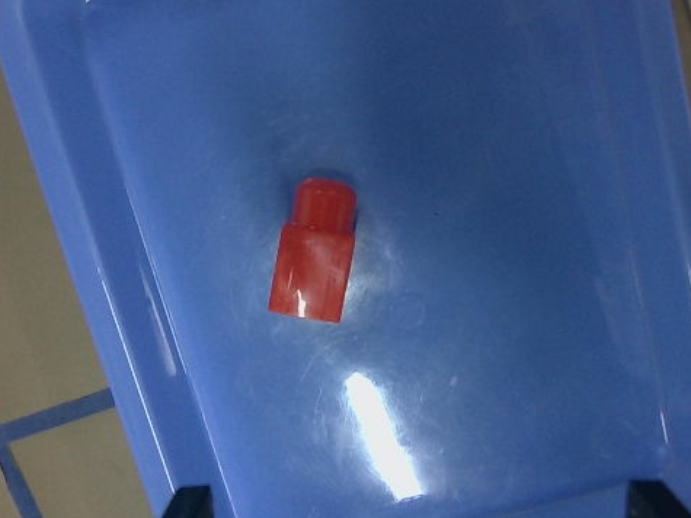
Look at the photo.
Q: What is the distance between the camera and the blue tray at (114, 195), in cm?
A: 29.5 cm
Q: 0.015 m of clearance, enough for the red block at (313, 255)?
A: nope
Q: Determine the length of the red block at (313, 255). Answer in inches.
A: 2.4 in
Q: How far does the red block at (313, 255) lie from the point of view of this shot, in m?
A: 0.278 m
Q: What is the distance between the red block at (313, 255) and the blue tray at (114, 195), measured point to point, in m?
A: 0.094 m
